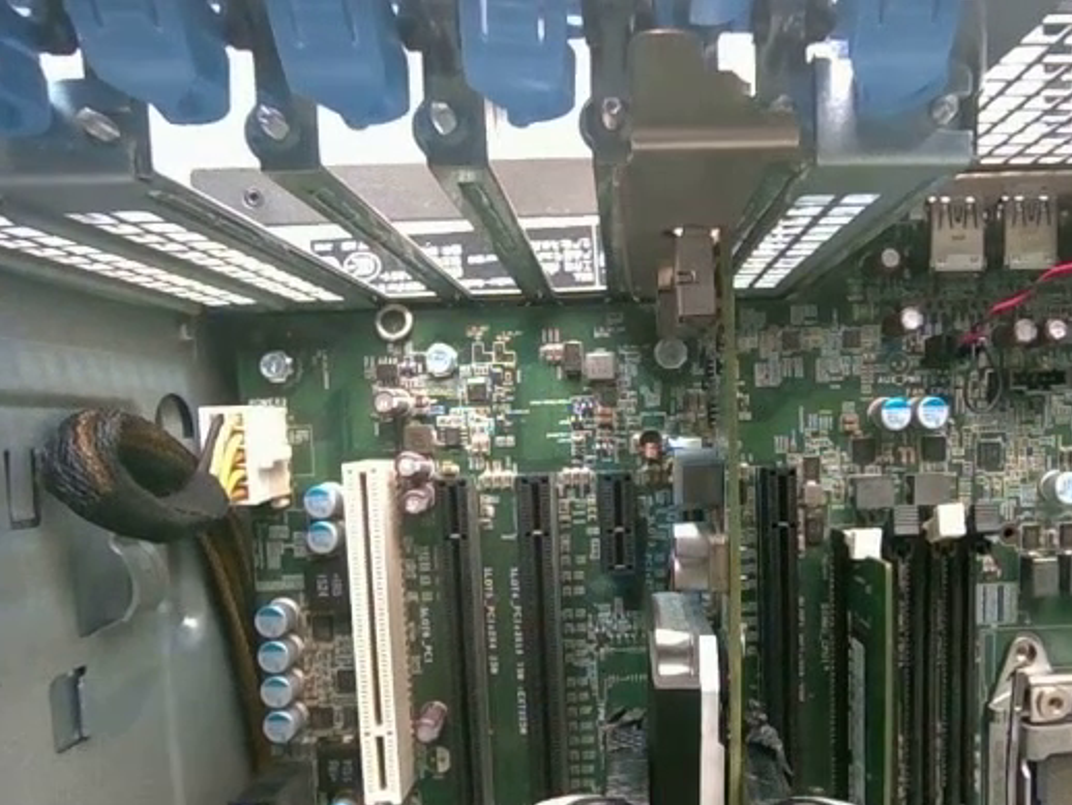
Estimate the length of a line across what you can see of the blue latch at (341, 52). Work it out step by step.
Actual size ≈ 1.2 cm
Opposite edges: (285, 67), (397, 39)
Apparent size = √((397 − 285)² + (67 − 39)²) = 115 px
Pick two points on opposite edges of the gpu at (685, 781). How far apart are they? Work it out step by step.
Actual size ≈ 1.2 cm
Opposite edges: (648, 781), (725, 781)
Apparent size = 725 − 648 = 77 px
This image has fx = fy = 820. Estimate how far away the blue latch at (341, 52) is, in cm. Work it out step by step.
Distance = focal length × actual size ÷ apparent size = 820 × 1.2 ÷ 115 = 8.6 cm
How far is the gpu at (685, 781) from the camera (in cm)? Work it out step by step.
Distance = focal length × actual size ÷ apparent size = 820 × 1.2 ÷ 77 = 12.8 cm
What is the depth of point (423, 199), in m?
0.116
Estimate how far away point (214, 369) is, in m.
0.203
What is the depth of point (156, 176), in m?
0.100
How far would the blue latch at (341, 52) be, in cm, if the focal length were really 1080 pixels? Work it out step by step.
Distance = focal length × actual size ÷ apparent size = 1080 × 1.2 ÷ 115 = 11.3 cm
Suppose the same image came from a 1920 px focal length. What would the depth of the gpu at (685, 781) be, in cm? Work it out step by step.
Distance = focal length × actual size ÷ apparent size = 1920 × 1.2 ÷ 77 = 29.9 cm
